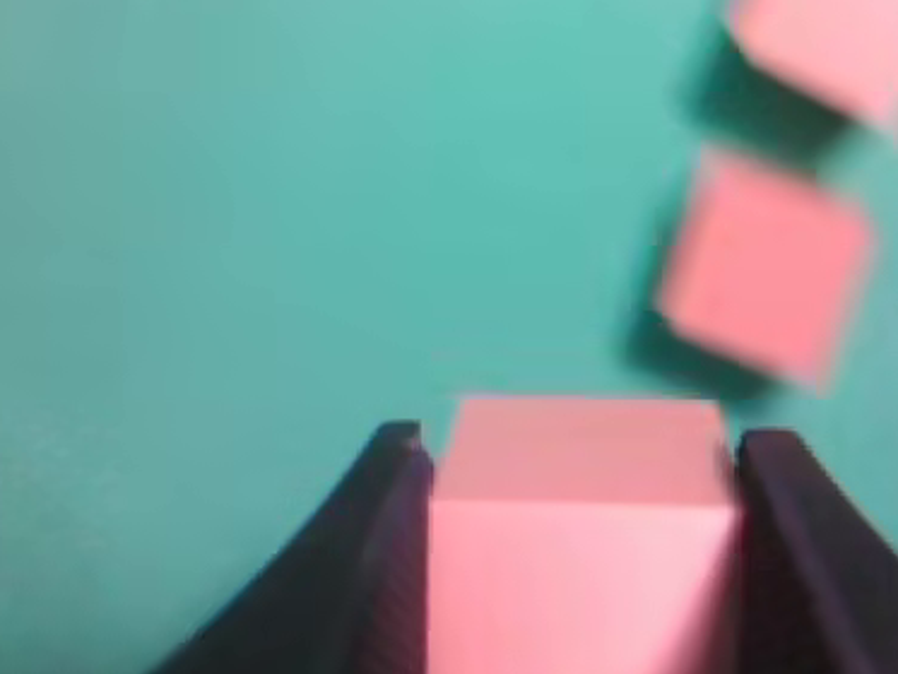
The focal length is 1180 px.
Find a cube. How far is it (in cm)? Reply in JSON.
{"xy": [581, 513], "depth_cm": 11.0}
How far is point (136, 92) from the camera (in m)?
0.255
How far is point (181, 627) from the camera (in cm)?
26.7
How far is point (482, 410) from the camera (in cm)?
13.8
